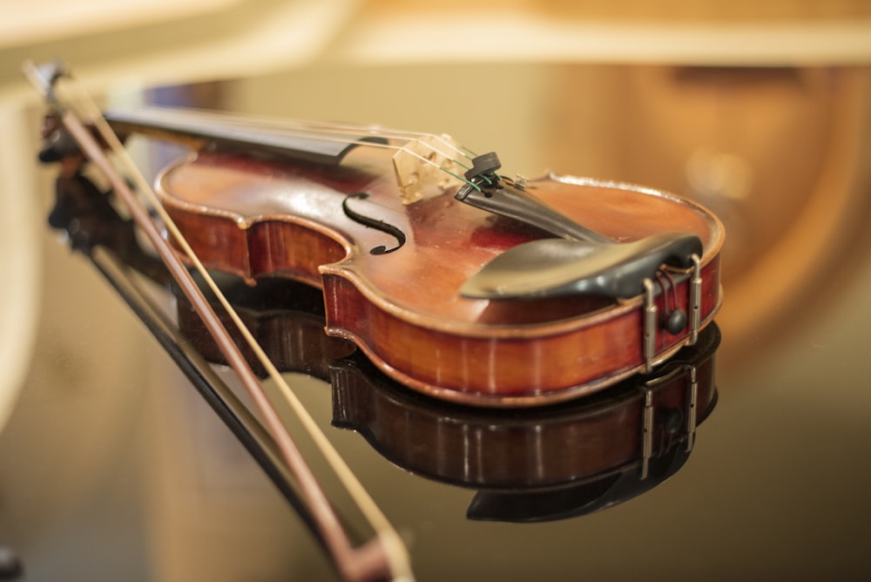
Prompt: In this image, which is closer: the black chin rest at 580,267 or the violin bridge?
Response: the black chin rest

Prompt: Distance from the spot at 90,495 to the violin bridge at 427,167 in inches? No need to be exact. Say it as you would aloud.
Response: ten inches

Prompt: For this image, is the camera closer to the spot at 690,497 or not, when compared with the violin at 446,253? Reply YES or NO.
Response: YES

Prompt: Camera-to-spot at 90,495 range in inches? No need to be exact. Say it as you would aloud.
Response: twenty-four inches

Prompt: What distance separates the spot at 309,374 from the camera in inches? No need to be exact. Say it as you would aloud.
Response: twenty-seven inches

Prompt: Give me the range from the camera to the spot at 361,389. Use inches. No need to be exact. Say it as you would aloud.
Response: twenty-six inches

